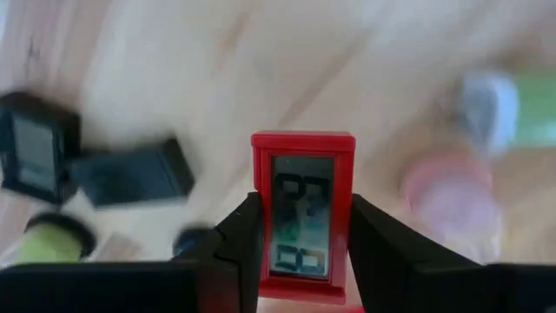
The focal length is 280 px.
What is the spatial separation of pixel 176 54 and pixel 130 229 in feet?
0.426

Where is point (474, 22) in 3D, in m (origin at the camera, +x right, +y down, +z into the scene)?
(0.079, -0.055, 0.113)

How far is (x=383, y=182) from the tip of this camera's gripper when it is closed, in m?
0.068

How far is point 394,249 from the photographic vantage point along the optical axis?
0.216 ft

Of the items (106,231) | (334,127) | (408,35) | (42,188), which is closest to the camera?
(408,35)

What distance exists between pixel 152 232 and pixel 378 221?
0.545 ft

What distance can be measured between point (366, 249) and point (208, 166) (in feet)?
0.348

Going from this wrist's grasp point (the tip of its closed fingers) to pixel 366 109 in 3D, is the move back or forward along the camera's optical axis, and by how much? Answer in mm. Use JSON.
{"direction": "forward", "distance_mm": 27}

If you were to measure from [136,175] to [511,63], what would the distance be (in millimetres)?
184

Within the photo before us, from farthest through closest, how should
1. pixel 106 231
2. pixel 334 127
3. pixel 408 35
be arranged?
pixel 106 231 > pixel 334 127 > pixel 408 35

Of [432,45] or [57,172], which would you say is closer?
[432,45]

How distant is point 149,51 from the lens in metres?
0.130

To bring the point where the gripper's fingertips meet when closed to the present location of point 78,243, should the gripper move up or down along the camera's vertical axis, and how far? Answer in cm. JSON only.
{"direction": "down", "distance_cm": 4.1}

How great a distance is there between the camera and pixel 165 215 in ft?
0.606

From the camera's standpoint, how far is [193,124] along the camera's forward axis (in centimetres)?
14.9

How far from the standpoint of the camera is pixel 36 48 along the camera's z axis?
134mm

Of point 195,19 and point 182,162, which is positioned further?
point 182,162

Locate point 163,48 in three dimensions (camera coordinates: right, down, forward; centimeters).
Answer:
(-5.3, -5.1, 12.9)

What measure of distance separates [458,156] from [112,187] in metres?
0.186

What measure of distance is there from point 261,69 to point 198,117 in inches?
1.66

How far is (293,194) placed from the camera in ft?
0.311

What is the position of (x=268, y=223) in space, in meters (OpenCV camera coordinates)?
(-0.003, 0.022, 0.098)

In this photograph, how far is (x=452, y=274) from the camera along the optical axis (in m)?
0.048

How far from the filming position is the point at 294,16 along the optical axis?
4.64 inches

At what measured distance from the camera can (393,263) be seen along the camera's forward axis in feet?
0.219

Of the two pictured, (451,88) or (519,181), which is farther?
(519,181)

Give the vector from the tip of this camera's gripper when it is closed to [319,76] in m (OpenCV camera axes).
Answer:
(0.008, -0.057, 0.021)
